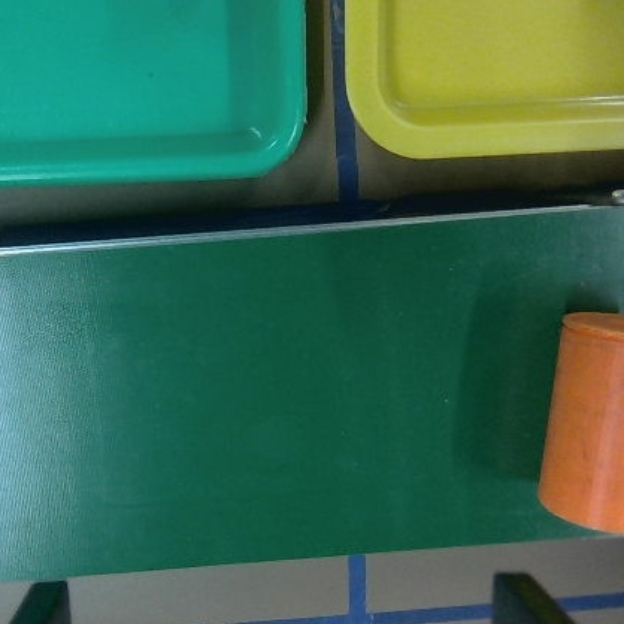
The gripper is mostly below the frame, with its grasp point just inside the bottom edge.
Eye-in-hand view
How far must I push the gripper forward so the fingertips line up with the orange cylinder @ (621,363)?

111 millimeters.

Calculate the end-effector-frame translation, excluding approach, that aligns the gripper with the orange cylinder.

Right by 141 millimeters, up by 40 millimeters.

